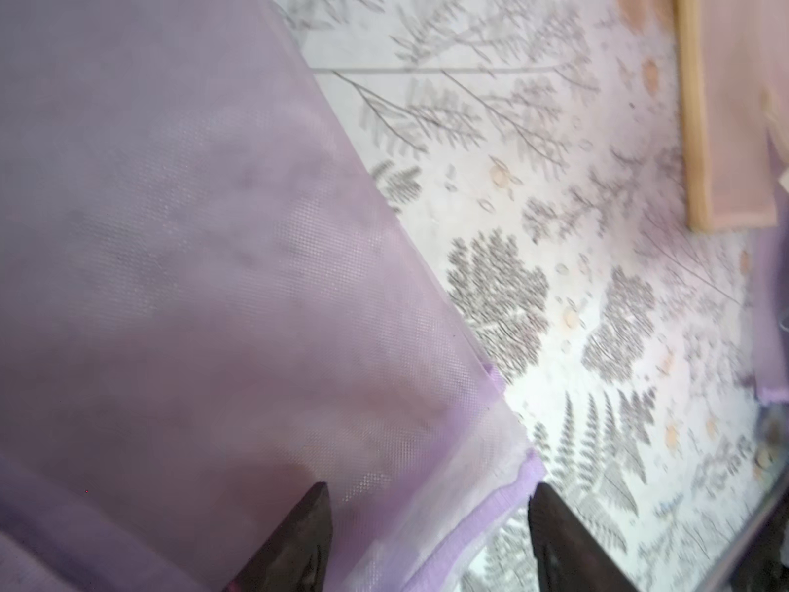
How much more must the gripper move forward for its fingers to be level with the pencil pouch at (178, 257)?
18 millimetres

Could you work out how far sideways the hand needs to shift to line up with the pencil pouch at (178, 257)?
left: 66 millimetres

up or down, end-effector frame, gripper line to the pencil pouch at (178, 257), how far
up: 61 millimetres

